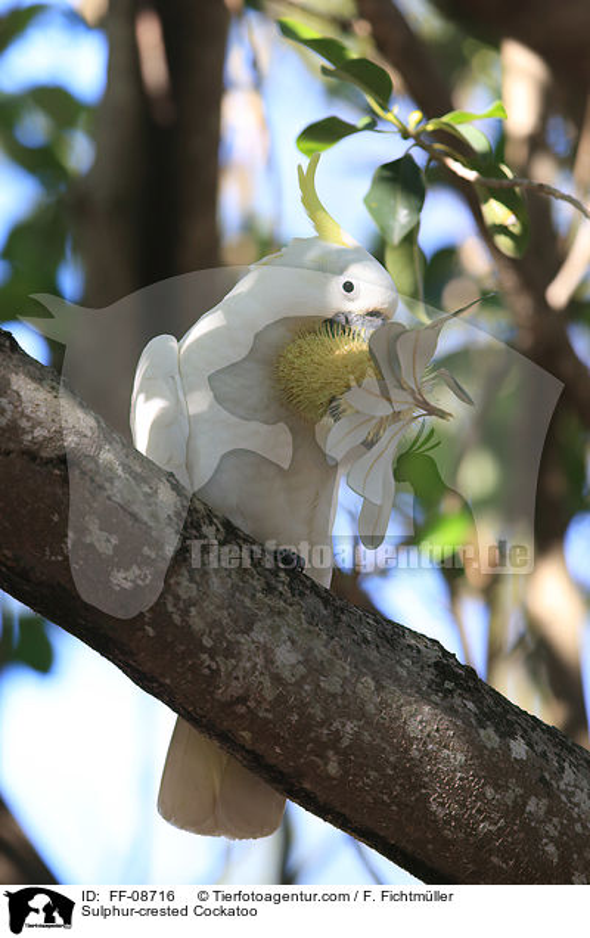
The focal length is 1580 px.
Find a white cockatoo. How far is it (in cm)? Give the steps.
Position in the image: (261, 446)
Opposite edges: (196, 829), (314, 157)
Size in the image = √((314 - 196)² + (829 - 157)²) = 682 px
Physical size ≈ 46.8 cm
Depth = focal length · physical size / size in the image = 1580 · 46.8 / 682 = 108.4 cm
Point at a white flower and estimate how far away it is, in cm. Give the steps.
Position in the image: (387, 416)
Opposite edges: (363, 543), (443, 316)
Size in the image = √((443 - 363)² + (543 - 316)²) = 241 px
Physical size ≈ 15.5 cm
Depth = focal length · physical size / size in the image = 1580 · 15.5 / 241 = 101.6 cm
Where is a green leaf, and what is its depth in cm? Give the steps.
Position in the image: (341, 61)
Opposite edges: (279, 19), (391, 93)
Size in the image = √((391 - 279)² + (93 - 19)²) = 134 px
Physical size ≈ 9.0 cm
Depth = focal length · physical size / size in the image = 1580 · 9.0 / 134 = 106.1 cm
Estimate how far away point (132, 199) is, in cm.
144.5
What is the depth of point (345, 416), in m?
1.027
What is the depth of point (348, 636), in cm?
94.5
